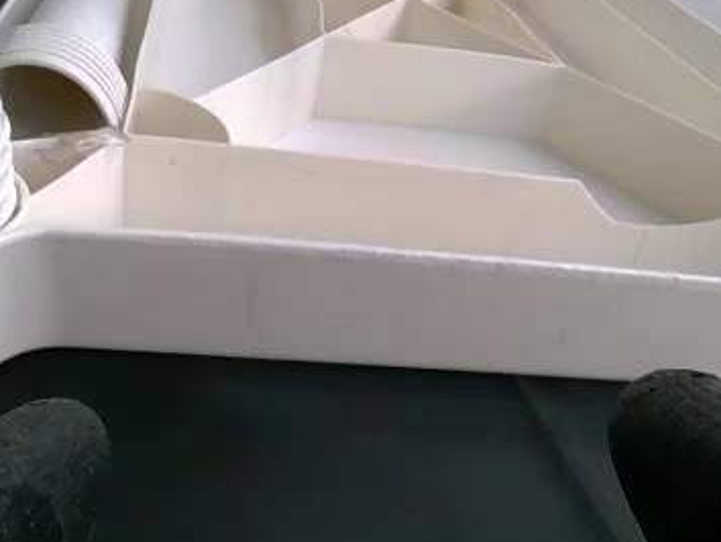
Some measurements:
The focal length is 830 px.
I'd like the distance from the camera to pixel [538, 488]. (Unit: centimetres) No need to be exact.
20
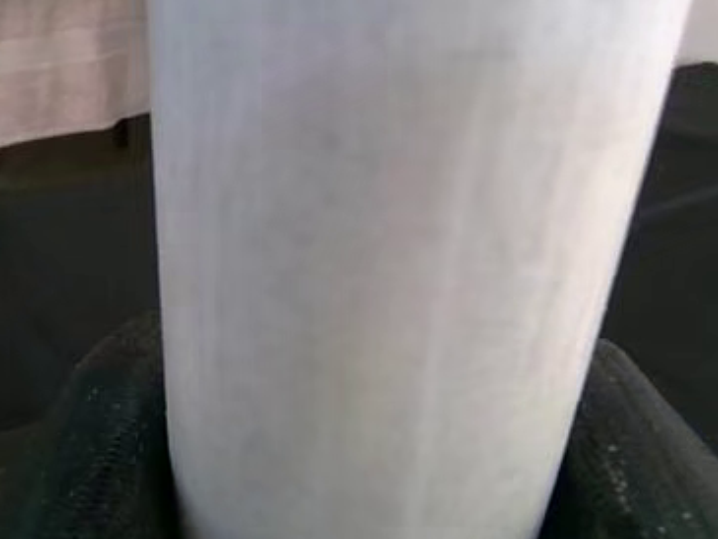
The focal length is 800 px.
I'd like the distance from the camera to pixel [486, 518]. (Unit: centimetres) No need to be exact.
6
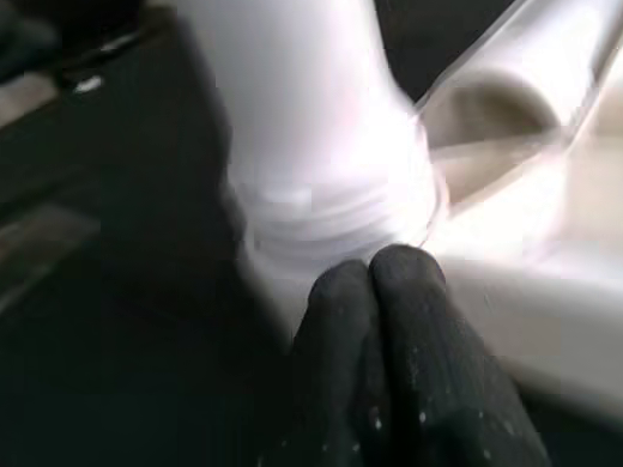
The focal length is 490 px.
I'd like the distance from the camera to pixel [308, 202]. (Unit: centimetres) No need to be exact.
10
